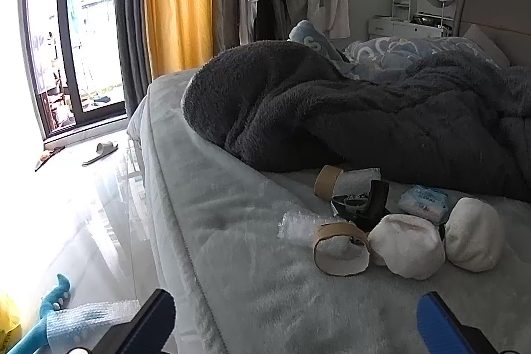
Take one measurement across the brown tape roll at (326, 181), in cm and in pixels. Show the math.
Physical span: about 3.9 cm
Opposite edges: (320, 197), (333, 166)
Span in pixels = sqrt((333 - 320)^2 + (197 - 166)^2) = 34 px
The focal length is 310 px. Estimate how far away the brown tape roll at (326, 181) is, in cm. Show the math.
Depth = focal length * physical span / span in pixels = 310 * 3.9 / 34 = 35.6 cm
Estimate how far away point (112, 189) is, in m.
1.23
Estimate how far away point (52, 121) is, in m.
1.74
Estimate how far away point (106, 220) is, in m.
1.05
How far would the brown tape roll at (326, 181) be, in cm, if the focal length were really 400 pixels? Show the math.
Depth = focal length * physical span / span in pixels = 400 * 3.9 / 34 = 45.9 cm
